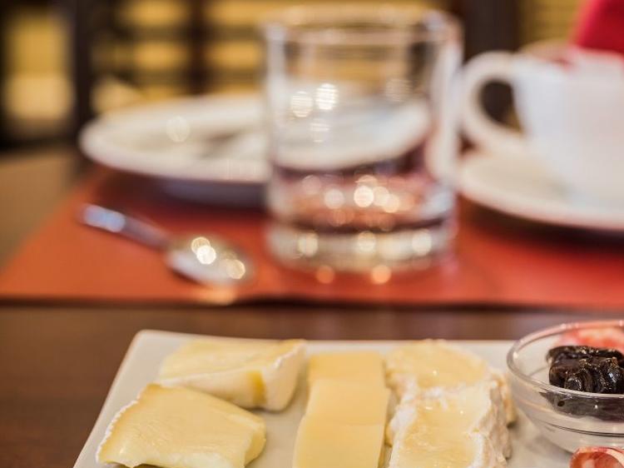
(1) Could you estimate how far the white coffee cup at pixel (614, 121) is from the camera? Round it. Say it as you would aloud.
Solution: sixty-nine centimetres
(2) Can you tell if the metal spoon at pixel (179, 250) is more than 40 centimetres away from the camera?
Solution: yes
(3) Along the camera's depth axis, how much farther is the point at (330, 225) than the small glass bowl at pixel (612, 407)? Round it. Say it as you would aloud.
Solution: nineteen centimetres
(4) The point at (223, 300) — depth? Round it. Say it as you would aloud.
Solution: sixty-four centimetres
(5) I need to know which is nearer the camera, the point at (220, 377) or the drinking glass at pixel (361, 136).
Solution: the point at (220, 377)
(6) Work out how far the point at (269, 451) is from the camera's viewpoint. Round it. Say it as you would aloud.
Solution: forty-nine centimetres
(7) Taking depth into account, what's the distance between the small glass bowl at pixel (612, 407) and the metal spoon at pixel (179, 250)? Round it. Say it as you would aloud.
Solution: twenty-six centimetres
